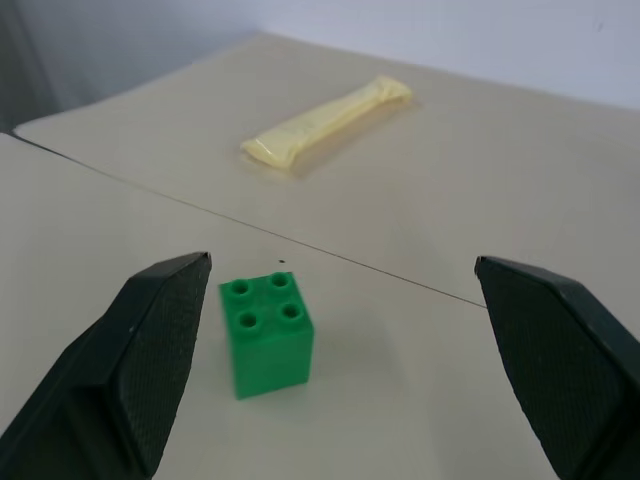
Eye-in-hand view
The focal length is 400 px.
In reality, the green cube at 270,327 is 3.0 cm wide.
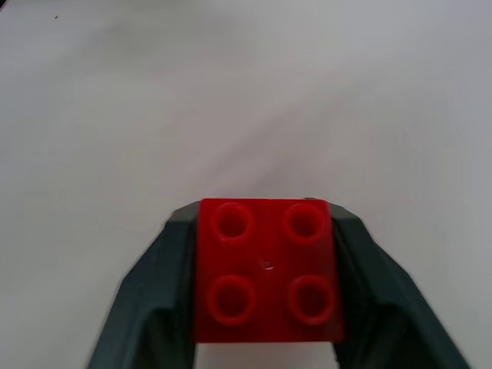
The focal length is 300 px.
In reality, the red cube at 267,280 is 3.1 cm wide.
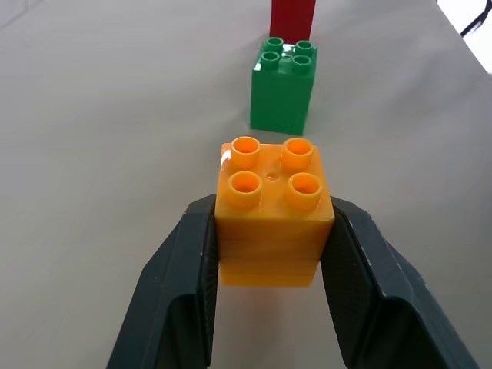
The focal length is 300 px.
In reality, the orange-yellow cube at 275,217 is 3.1 cm wide.
